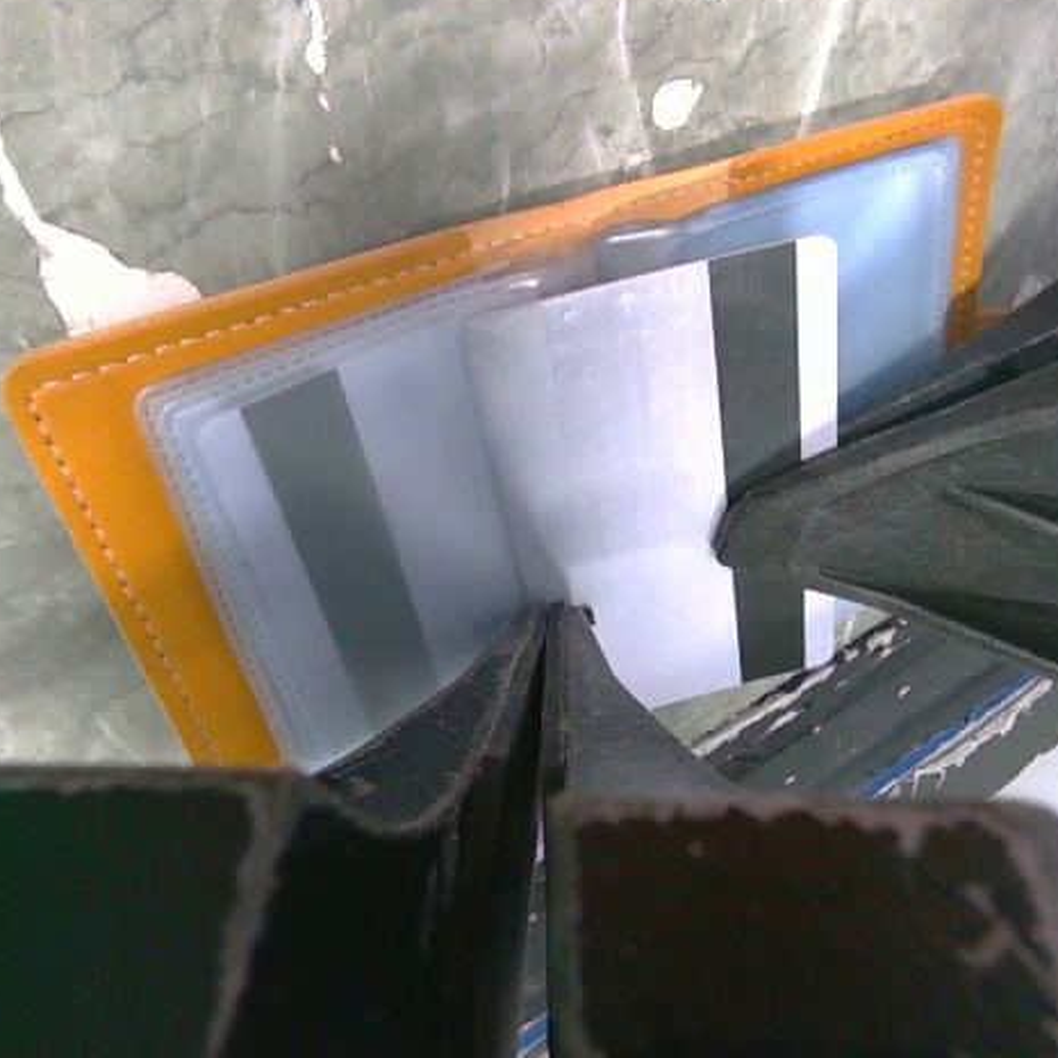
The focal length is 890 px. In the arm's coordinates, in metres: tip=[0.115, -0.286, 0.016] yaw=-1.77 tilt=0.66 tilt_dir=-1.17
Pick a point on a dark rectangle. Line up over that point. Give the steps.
Dark rectangle: at (301, 426)
Spot straight below the gripper: (551, 595)
Gap right in the picture ≈ -0.038 m
Gap up in the picture ≈ 0.043 m
Picture right, in the arm's axes = (cos(yaw), sin(yaw)) = (cos(-1.77), sin(-1.77)) = (-0.198, -0.980)
Picture up, in the arm's axes = (-sin(yaw), cos(yaw)) = (0.980, -0.198)
Move = gap right · picture right + gap up · picture up = -0.038 · (-0.198, -0.980) + 0.043 · (0.980, -0.198) = (0.050, 0.029) m
Goal = tip + move = (0.115, -0.286) + (0.050, 0.029) = (0.165, -0.257) m
Length of the move = √(0.050² + 0.029²) = 0.058 m
Lined up already (within 0.02 m)? 0.058 ≥ 0.02, so no
